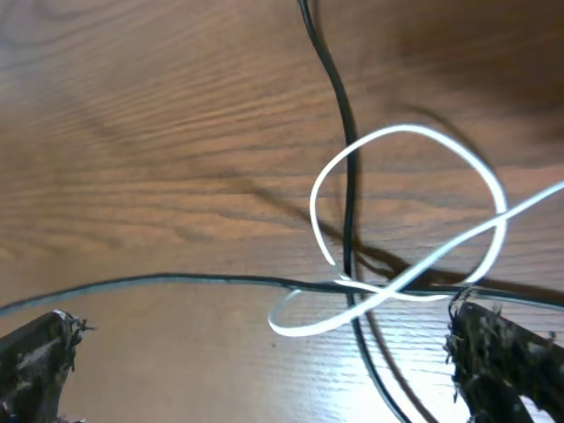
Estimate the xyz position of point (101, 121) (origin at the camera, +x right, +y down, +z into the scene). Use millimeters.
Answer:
(-160, -80, 325)

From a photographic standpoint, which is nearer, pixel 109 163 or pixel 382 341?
pixel 382 341

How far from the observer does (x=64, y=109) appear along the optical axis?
0.35 m

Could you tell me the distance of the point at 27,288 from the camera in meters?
0.39

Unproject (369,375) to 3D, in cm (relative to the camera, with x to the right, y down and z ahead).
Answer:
(5.1, 9.6, 22.8)

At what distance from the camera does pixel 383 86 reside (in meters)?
0.22

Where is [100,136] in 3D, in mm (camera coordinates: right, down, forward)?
(-162, -67, 326)

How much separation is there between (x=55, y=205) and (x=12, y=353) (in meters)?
0.34

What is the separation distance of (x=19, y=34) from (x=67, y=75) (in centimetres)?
10.1

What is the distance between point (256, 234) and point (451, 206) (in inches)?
4.69

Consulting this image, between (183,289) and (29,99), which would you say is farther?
(29,99)

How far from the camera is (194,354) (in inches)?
11.26

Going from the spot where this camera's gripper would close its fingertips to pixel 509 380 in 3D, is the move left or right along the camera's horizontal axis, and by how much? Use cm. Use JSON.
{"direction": "right", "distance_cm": 5.1}

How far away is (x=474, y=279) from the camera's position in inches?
7.97

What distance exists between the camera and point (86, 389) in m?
0.35

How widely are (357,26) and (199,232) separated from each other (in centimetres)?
17.1

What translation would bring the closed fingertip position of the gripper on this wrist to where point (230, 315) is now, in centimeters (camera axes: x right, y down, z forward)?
(-2.9, 4.0, 17.6)

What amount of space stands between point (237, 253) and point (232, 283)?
23 millimetres

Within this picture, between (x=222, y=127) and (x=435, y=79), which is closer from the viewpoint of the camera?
(x=435, y=79)

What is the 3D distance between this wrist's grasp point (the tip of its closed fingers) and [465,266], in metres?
0.15

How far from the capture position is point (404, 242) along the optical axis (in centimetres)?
21.7

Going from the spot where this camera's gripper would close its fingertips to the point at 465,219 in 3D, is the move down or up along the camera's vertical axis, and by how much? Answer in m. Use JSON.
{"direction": "up", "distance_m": 0.030}

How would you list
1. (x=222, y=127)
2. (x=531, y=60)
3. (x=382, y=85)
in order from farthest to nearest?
(x=222, y=127) > (x=382, y=85) > (x=531, y=60)

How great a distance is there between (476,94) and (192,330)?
0.788ft

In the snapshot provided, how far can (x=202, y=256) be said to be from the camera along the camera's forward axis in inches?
10.99

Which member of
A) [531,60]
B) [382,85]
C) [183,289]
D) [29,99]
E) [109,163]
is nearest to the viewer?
[531,60]

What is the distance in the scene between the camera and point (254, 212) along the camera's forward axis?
0.26m
